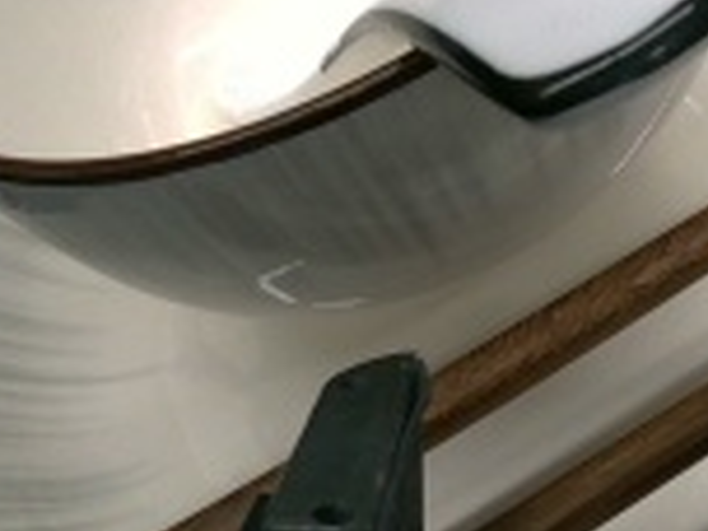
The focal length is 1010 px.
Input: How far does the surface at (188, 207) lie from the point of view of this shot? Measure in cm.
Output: 10.5
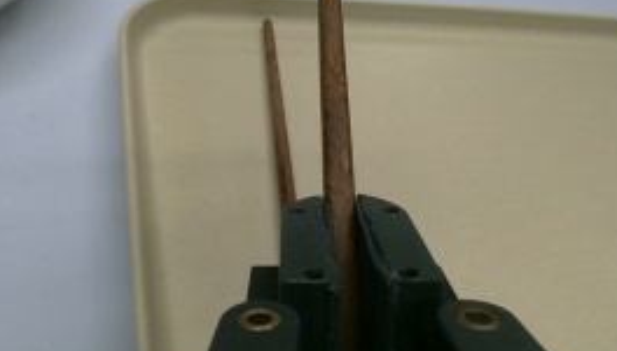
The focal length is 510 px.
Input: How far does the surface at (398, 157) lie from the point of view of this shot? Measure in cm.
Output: 20.6
